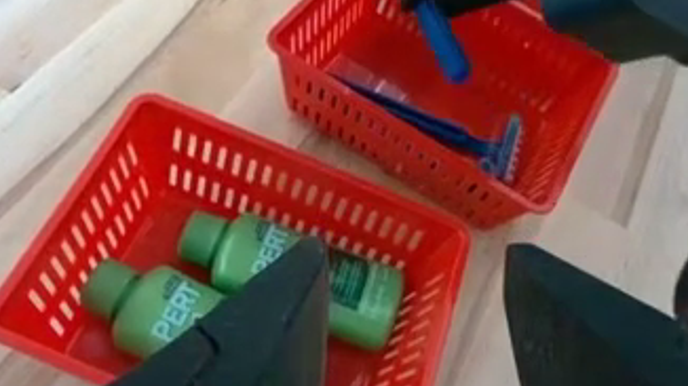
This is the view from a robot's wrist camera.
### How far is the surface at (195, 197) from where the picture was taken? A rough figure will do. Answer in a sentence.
The surface at (195, 197) sits 33 cm from the camera.

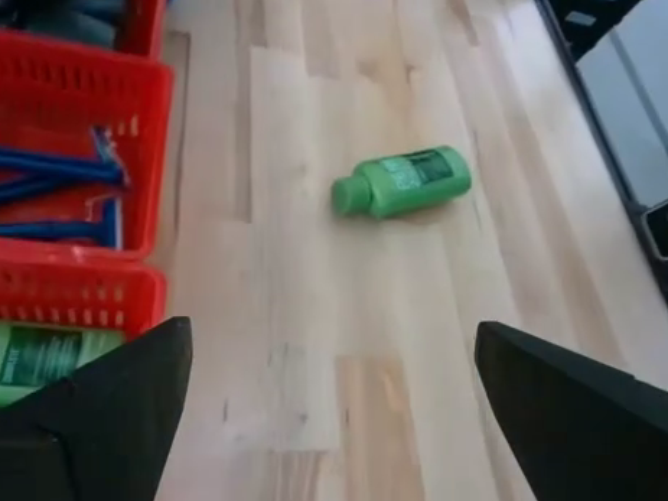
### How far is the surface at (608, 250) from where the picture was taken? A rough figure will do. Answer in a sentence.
The surface at (608, 250) sits 38 cm from the camera.

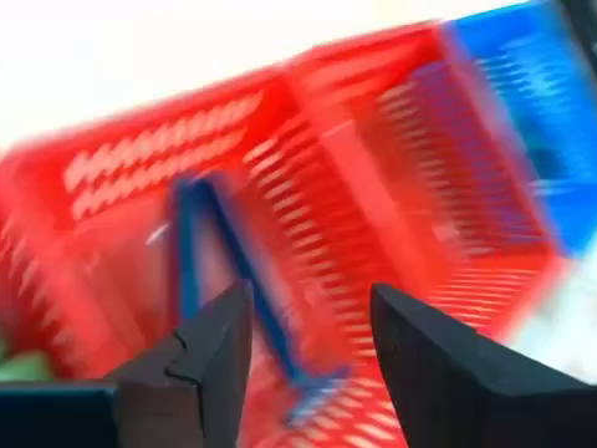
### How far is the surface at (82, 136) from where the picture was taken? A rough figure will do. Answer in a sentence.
The surface at (82, 136) sits 12 cm from the camera.

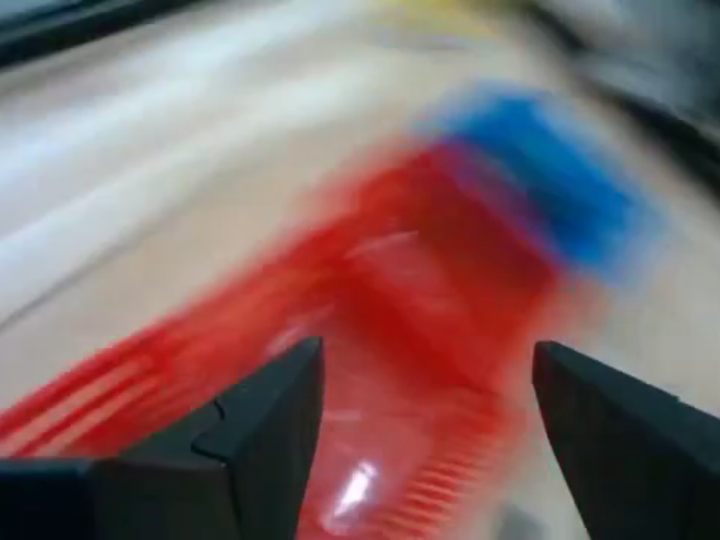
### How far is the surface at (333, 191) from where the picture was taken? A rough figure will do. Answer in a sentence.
The surface at (333, 191) sits 35 cm from the camera.

